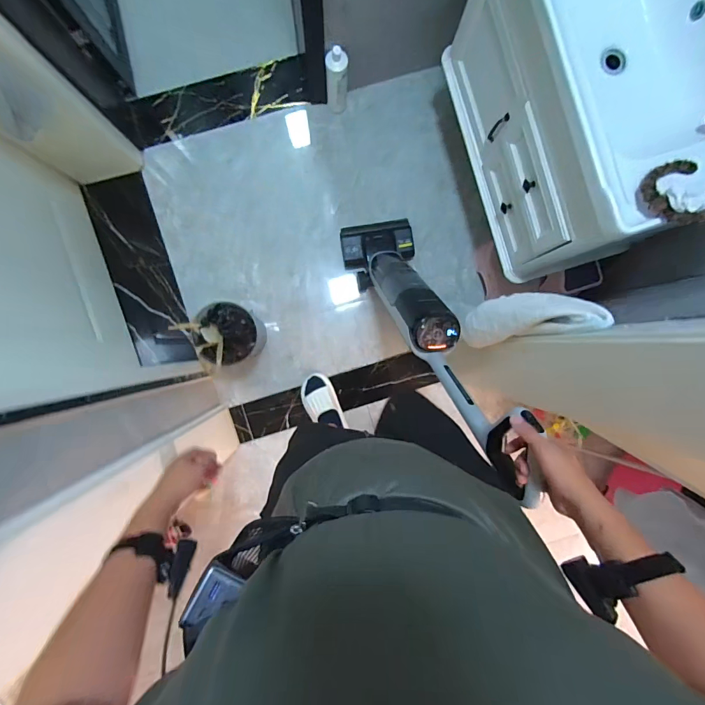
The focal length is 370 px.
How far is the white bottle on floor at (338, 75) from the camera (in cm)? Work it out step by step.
Edge pixels: (336, 45), (336, 112)
Actual size ~ 24.5 cm
Size in the image = 112 - 45 = 67 px
Depth = focal length * actual size / size in the image = 370 * 24.5 / 67 = 135.3 cm
